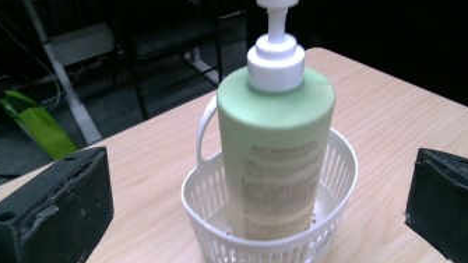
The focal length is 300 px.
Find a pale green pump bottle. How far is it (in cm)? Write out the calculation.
Location: (275, 95)
Opposite edges: (217, 94), (333, 111)
Size in pixels = sqrt((333 - 217)^2 + (111 - 94)^2) = 117 px
Actual size: about 7.6 cm
Depth = focal length * actual size / size in pixels = 300 * 7.6 / 117 = 19.5 cm
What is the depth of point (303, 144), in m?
0.189
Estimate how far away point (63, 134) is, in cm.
126.7
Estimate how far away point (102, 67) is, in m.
1.942
